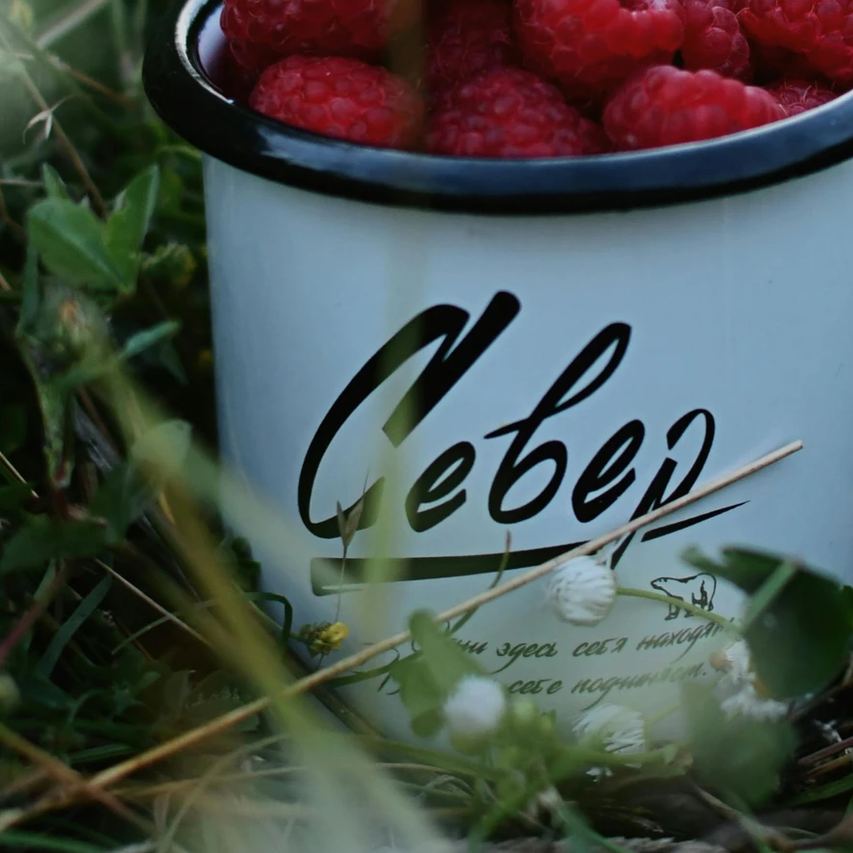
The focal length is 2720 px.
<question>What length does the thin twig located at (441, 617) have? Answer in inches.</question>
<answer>about 3.4 in</answer>
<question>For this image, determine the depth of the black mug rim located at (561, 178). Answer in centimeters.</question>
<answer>about 29.1 cm</answer>
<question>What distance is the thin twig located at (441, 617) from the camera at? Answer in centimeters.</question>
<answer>about 31.1 cm</answer>
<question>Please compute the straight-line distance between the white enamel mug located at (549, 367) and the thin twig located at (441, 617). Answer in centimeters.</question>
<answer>about 3.3 cm</answer>
